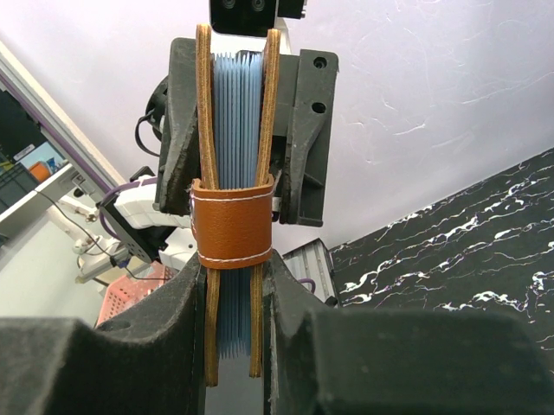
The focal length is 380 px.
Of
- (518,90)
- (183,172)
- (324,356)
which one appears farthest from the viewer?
(518,90)

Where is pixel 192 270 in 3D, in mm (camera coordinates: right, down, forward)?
(-27, 20, 116)

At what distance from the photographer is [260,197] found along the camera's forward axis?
0.118 meters

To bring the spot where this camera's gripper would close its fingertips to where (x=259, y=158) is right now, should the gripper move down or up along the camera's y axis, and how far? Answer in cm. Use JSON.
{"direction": "up", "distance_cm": 3.5}

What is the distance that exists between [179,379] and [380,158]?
73.0 centimetres

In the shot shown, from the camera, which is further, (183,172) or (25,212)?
(25,212)

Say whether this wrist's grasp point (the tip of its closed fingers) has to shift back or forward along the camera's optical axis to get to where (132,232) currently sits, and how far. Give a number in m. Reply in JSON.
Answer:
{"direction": "forward", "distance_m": 0.384}

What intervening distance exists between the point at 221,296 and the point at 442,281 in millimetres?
561

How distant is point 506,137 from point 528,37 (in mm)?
179

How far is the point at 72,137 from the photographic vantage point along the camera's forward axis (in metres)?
0.678

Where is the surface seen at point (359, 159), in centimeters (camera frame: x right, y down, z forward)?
(16.3, -9.5, 75.7)

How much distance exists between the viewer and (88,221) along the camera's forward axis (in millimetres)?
1199

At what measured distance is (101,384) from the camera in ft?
0.145

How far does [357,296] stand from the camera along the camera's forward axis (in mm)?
673

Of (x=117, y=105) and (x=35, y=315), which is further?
(x=35, y=315)

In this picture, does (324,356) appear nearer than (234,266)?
Yes

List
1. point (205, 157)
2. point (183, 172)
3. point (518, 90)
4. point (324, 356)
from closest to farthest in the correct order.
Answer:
point (324, 356) → point (205, 157) → point (183, 172) → point (518, 90)

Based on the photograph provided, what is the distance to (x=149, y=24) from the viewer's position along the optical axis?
0.601 m

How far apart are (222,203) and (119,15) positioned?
61.7cm

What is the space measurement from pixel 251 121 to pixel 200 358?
73mm

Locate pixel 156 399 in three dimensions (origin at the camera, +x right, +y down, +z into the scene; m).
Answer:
(-0.020, 0.032, 0.061)

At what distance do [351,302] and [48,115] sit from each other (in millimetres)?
635

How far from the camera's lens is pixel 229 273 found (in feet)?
0.407

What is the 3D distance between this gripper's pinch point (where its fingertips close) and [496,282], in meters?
0.535

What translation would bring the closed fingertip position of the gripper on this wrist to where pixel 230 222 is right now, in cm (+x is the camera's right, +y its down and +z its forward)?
(0.1, -1.4, -3.3)

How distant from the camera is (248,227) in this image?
0.385 ft

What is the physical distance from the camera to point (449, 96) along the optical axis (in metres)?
0.703
